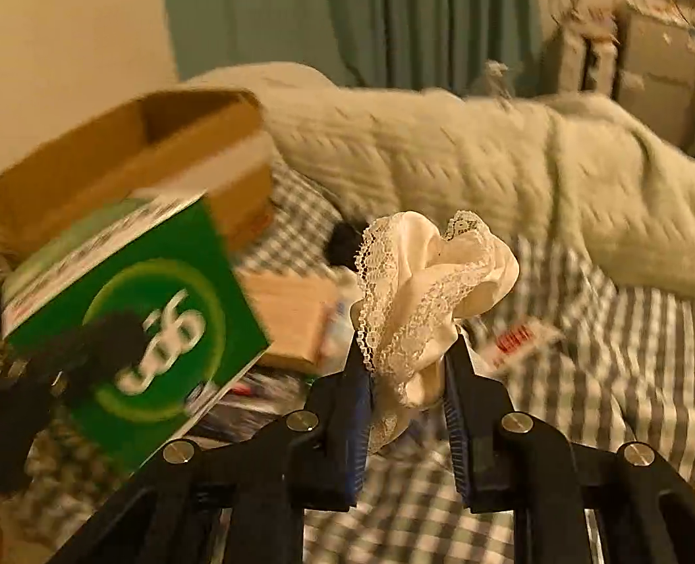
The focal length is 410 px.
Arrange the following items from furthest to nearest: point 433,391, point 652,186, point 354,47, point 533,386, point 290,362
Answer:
1. point 354,47
2. point 652,186
3. point 290,362
4. point 533,386
5. point 433,391

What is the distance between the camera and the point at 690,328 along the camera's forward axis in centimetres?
27.0

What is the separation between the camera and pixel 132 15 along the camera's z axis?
743mm

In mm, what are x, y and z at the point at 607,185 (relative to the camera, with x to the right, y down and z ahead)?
(276, -99, 363)

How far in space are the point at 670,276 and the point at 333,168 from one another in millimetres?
405

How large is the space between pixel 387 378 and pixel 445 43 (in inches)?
95.70

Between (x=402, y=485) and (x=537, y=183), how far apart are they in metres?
0.331

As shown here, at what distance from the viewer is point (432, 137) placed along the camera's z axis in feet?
1.461

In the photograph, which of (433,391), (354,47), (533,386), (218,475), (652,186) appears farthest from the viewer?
(354,47)

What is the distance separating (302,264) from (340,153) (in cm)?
15.3

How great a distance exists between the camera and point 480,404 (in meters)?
0.084

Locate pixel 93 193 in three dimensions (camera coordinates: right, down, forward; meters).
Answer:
(-0.178, -0.054, 0.237)

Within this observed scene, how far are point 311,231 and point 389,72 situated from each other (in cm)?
219.8

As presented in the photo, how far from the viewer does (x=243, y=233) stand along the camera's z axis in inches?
15.87

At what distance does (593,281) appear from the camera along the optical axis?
0.344 m

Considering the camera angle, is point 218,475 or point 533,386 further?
point 533,386

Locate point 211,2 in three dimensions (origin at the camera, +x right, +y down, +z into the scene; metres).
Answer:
(-0.464, -0.842, 0.996)

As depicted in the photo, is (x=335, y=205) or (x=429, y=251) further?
(x=335, y=205)

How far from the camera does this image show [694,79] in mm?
1255

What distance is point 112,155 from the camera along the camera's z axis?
43.9 cm

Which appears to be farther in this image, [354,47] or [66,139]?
[354,47]

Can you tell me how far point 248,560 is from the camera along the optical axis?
0.157ft

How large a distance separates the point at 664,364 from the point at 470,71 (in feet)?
7.448
